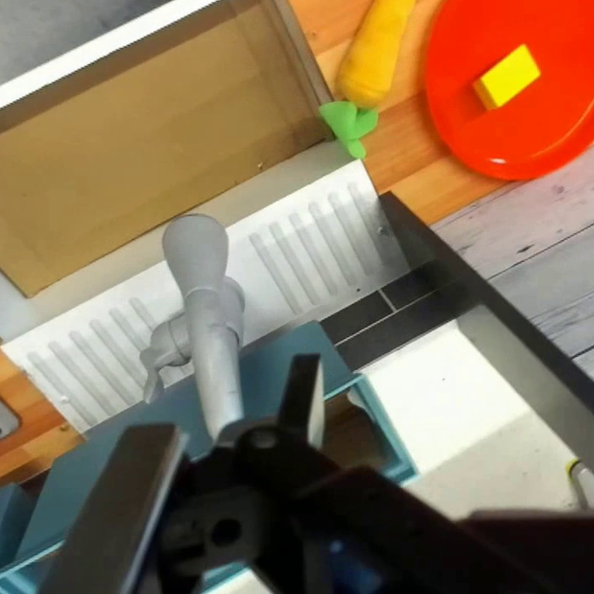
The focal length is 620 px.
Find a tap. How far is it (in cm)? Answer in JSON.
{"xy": [209, 327], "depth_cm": 31.1}
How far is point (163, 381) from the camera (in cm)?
50.4
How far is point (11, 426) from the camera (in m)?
0.498
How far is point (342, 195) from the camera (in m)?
0.515
